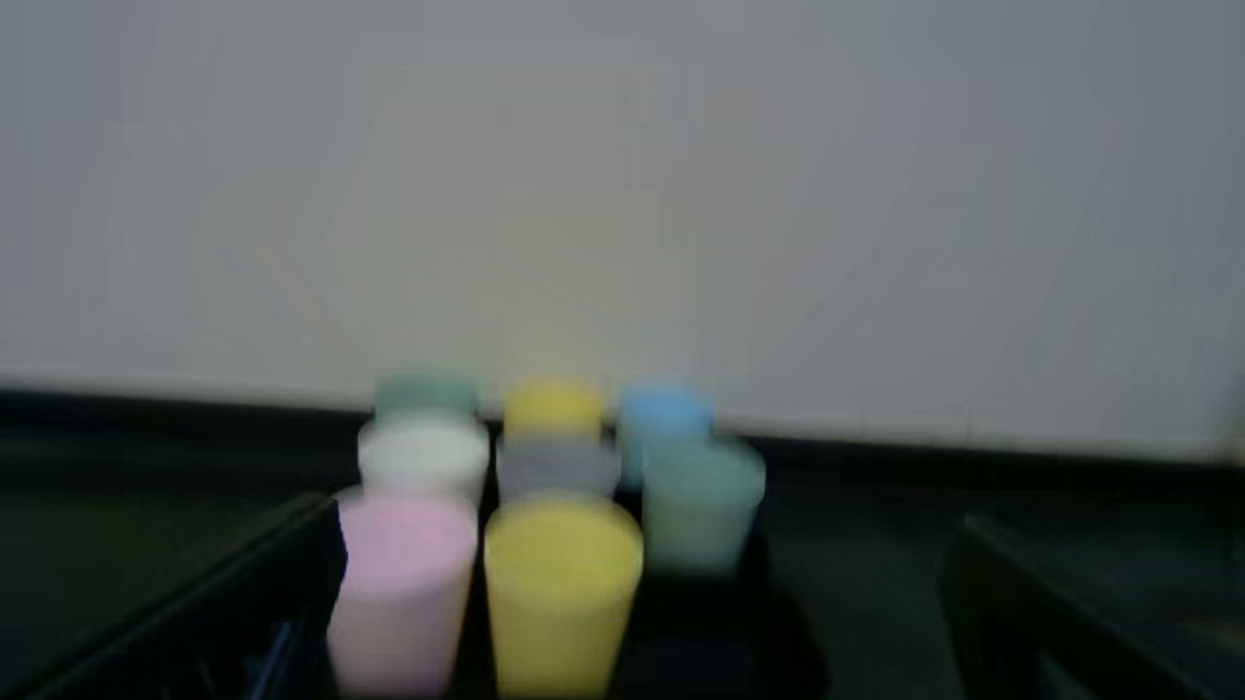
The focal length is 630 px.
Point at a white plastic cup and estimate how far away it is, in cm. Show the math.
Pixel: (421, 448)
Edges: (358, 444), (486, 463)
Apparent size = sqrt((486 - 358)^2 + (463 - 444)^2) = 129 px
Physical size: about 7.5 cm
Depth = focal length * physical size / apparent size = 630 * 7.5 / 129 = 36.6 cm
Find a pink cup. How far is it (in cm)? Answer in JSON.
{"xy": [395, 629], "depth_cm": 26.4}
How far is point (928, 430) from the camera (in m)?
0.549
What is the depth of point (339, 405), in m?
0.499
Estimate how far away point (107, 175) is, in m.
0.432
